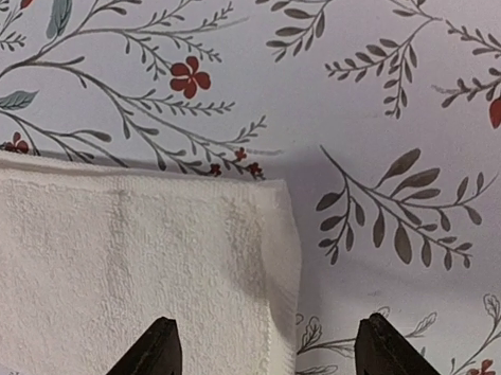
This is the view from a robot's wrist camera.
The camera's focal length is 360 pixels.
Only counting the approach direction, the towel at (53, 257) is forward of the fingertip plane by 4.2 centimeters.
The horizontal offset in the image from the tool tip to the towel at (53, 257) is 9.5 centimeters to the left.
